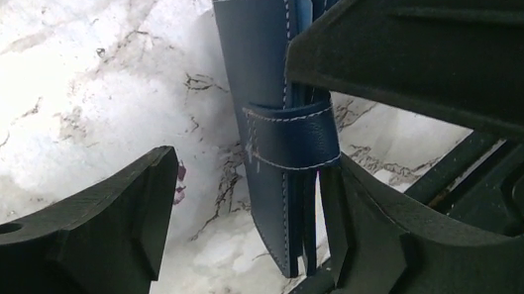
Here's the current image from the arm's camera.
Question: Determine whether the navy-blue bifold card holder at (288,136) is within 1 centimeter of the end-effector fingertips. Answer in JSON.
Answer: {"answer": false}

